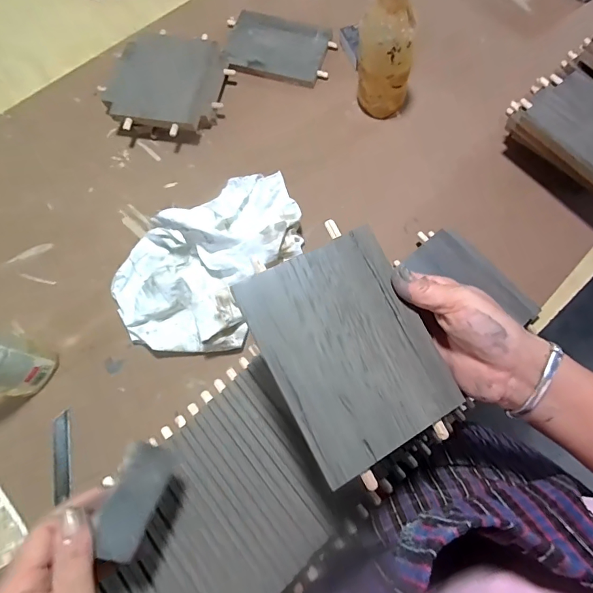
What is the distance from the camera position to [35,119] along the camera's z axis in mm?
654

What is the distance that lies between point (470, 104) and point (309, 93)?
246 mm

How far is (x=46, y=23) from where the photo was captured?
71.7cm

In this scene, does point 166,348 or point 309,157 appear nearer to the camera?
point 166,348

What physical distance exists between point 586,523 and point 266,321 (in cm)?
22.1

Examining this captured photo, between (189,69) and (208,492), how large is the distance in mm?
566

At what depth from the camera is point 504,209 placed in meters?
0.555

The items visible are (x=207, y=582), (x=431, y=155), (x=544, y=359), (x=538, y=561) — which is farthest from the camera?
(x=431, y=155)

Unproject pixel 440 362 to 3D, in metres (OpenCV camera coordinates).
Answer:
(0.109, 0.048, 0.303)

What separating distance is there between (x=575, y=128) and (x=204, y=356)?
542 mm

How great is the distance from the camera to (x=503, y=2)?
67.7 centimetres

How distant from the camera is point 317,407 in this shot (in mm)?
289

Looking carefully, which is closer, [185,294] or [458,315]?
[458,315]

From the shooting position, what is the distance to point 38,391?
522 millimetres

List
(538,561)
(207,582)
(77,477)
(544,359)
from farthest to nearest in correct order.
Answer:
(77,477) → (207,582) → (544,359) → (538,561)

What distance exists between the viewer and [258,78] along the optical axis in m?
0.637

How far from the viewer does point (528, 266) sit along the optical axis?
539 millimetres

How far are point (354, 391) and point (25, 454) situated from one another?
416 mm

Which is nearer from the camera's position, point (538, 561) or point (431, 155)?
point (538, 561)

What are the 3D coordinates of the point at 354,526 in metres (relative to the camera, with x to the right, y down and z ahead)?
(0.053, 0.198, 0.371)

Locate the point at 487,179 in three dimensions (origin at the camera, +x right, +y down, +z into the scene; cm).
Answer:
(28.0, -17.2, 56.9)

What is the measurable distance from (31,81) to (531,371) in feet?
2.667

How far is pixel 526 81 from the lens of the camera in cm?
57.8
